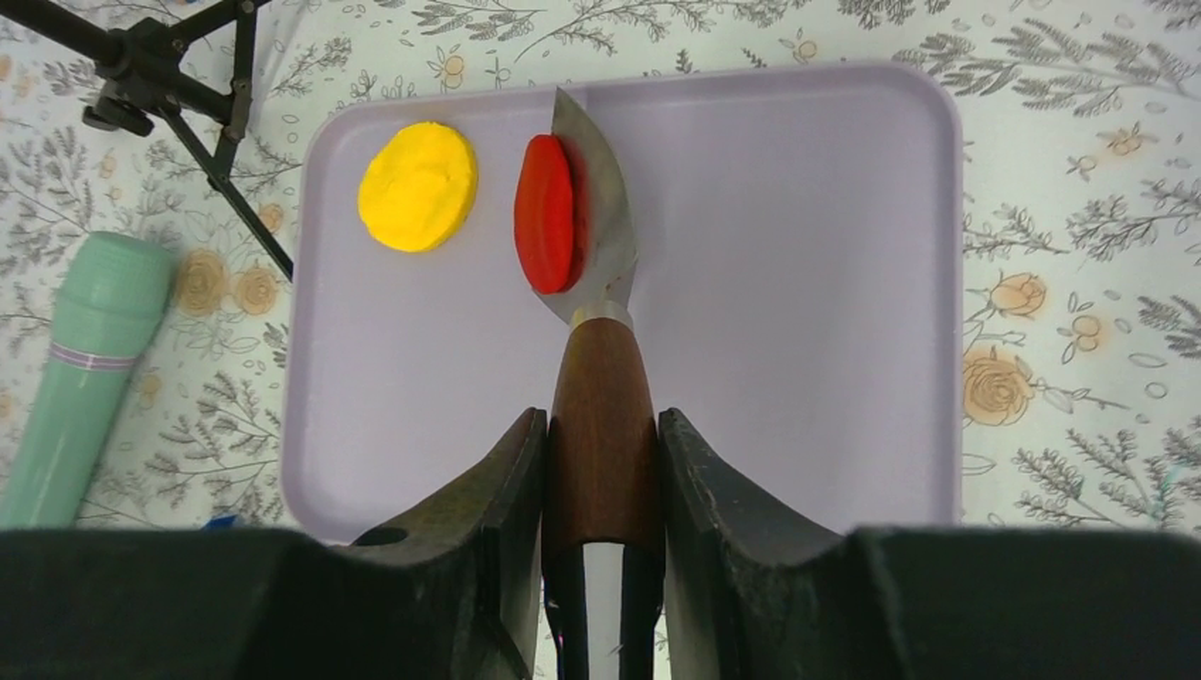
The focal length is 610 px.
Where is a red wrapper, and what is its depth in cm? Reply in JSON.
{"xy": [544, 214], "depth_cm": 24.0}
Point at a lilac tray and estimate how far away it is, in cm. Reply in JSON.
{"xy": [793, 284], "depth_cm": 25.9}
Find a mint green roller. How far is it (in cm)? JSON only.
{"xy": [84, 369], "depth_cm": 31.9}
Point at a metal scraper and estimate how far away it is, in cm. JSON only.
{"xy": [602, 227], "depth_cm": 21.7}
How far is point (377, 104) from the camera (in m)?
0.307
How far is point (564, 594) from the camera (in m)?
0.103
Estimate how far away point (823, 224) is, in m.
0.258
